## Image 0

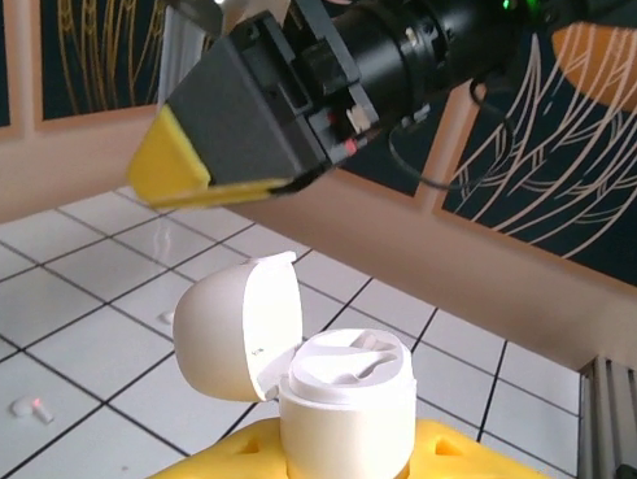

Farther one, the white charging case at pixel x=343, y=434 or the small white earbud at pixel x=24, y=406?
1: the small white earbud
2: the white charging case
1
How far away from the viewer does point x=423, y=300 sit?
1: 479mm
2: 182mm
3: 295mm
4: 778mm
4
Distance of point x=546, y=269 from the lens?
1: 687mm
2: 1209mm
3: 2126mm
1
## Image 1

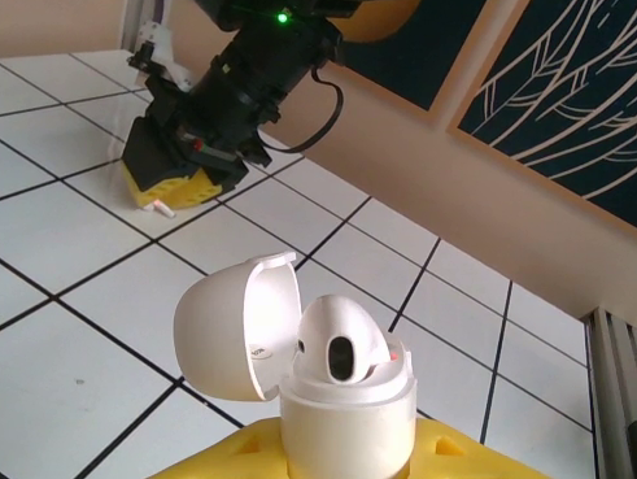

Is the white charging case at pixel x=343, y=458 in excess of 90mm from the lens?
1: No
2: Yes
1
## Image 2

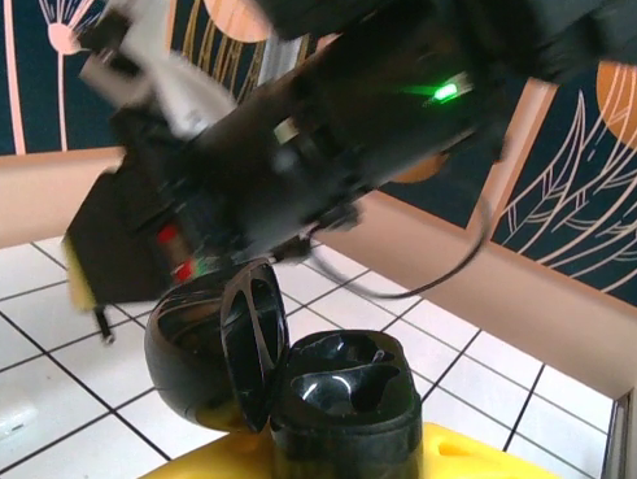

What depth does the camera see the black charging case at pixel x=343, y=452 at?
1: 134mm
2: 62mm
2
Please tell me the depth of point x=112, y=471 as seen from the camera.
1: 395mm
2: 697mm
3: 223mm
1
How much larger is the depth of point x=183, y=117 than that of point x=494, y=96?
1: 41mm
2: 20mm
1
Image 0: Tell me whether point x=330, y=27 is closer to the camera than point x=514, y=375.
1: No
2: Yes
2
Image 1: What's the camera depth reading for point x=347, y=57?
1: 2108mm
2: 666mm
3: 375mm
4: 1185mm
2
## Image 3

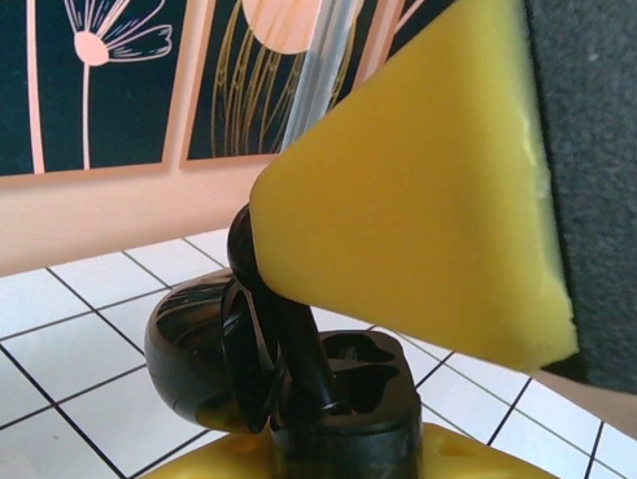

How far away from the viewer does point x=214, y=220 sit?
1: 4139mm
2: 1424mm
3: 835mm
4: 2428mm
3
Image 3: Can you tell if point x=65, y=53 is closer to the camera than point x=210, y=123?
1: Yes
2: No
1
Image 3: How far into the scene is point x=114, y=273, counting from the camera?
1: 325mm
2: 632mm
2
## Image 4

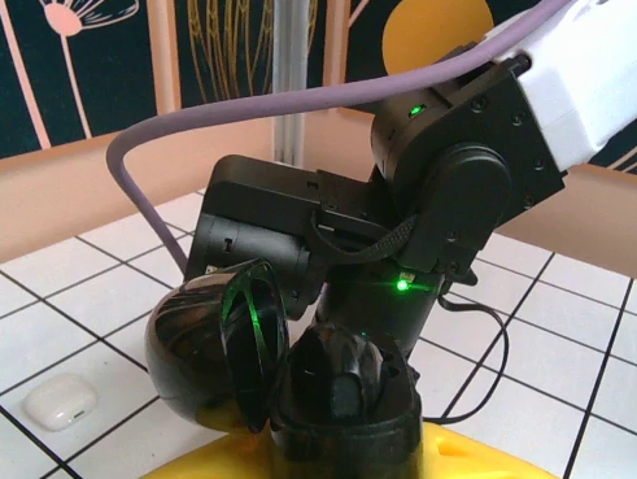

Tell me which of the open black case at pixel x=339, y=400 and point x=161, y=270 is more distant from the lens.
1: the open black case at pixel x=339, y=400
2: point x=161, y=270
2
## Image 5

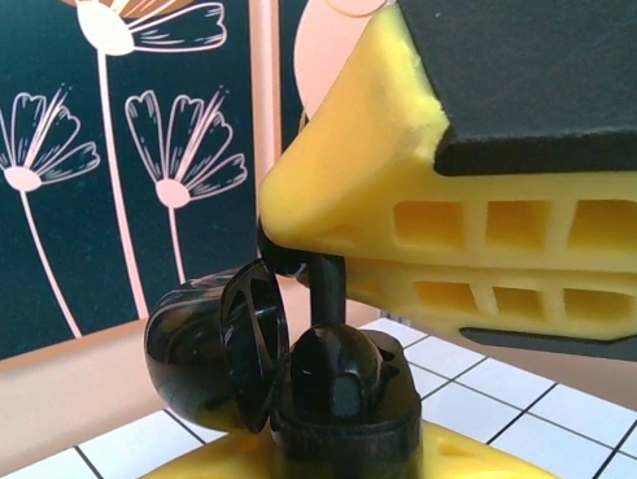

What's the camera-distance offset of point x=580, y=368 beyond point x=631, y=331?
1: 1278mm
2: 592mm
2
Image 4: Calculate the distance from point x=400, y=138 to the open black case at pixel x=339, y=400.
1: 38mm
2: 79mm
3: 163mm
3
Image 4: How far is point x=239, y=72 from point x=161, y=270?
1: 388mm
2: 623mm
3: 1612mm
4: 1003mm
1
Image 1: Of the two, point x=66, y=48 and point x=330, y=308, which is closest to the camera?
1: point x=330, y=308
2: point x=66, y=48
1
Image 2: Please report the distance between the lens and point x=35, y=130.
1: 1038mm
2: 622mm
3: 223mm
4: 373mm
2
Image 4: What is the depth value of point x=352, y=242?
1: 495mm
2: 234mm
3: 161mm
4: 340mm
2
